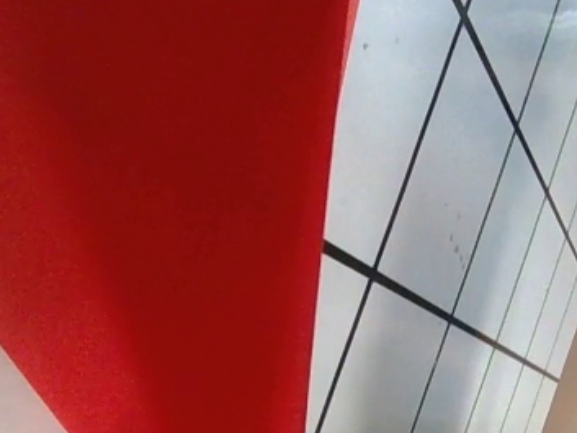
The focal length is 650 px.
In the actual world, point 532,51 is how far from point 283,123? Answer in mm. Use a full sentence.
The distance separating point 532,51 and point 283,123 is roughly 208 mm.

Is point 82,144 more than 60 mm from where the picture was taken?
yes

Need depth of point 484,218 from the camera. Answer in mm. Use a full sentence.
Point 484,218 lies at roughly 315 mm from the camera.

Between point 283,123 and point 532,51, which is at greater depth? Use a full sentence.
Checking point 283,123 against point 532,51, the farther from the camera turns out to be point 532,51.

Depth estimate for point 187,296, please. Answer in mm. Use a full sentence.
The estimated depth of point 187,296 from the camera is 141 mm.

